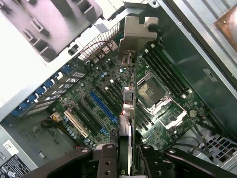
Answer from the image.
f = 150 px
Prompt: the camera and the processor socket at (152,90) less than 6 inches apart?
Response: No.

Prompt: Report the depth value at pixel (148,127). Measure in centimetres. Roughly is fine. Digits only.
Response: 38

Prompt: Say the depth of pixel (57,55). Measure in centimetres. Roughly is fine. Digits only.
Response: 40

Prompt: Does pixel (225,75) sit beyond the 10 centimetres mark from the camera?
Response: Yes.

